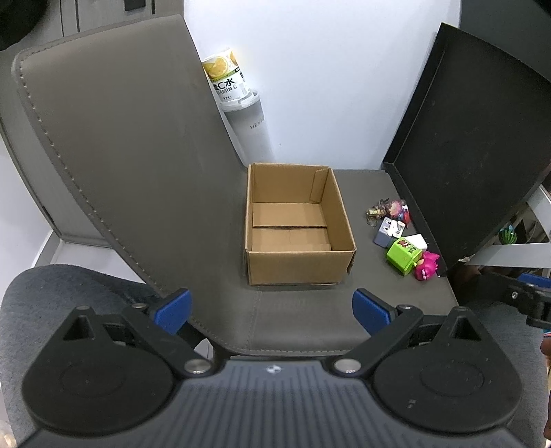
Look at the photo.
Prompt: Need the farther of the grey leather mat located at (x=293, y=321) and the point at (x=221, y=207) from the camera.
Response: The more distant is the point at (x=221, y=207).

